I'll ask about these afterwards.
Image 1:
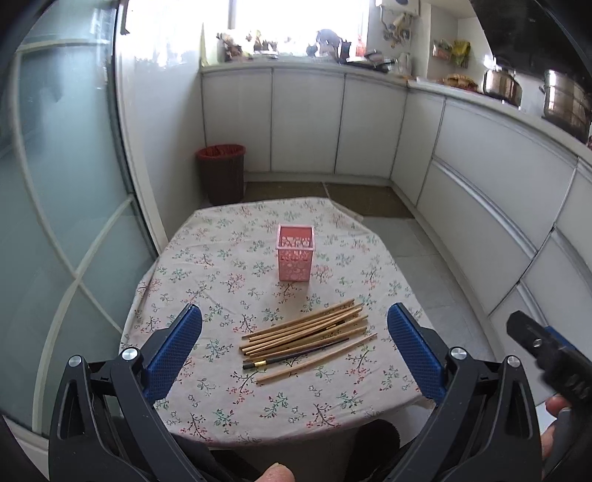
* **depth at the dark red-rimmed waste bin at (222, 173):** 1.058 m
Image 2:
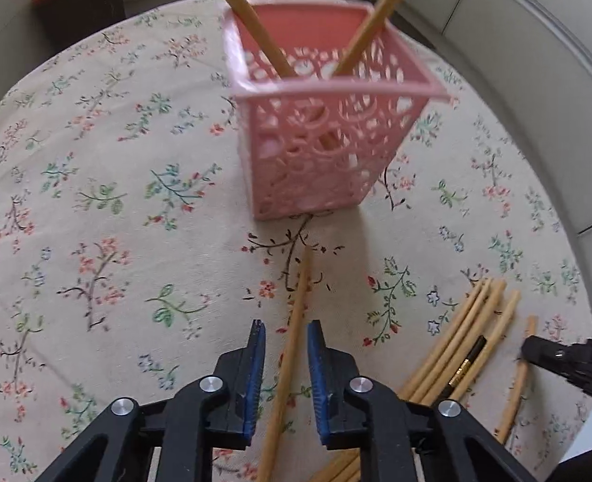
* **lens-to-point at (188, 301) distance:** 0.145 m
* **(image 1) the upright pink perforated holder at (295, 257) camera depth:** 0.450 m
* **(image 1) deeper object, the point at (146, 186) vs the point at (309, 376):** the point at (146, 186)
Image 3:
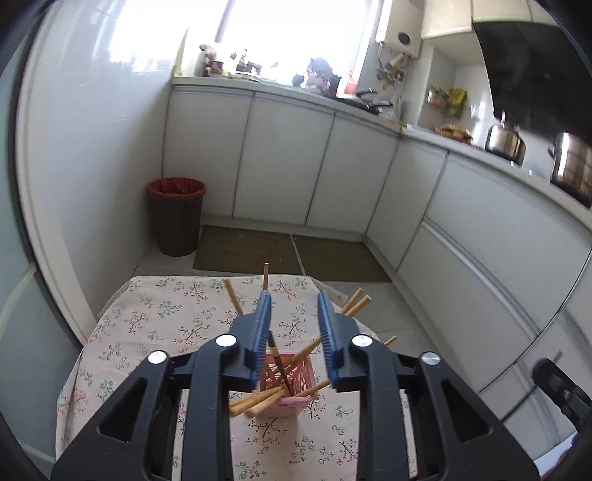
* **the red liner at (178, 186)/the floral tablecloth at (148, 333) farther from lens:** the red liner
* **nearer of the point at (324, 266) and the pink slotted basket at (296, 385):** the pink slotted basket at (296, 385)
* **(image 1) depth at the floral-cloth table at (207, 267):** 0.511 m
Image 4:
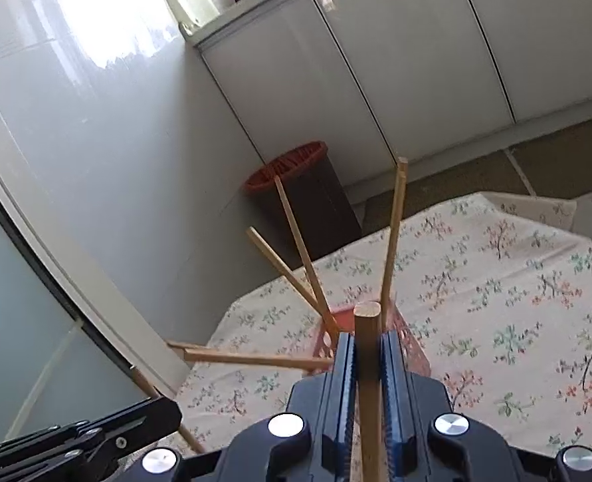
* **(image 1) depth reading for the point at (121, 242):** 0.392 m
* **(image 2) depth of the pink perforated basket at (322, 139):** 0.109 m
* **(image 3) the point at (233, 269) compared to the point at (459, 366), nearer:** the point at (459, 366)
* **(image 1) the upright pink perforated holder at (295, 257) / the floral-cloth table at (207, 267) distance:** 0.219 m
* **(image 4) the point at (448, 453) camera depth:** 0.065 m
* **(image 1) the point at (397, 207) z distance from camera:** 1.295 m
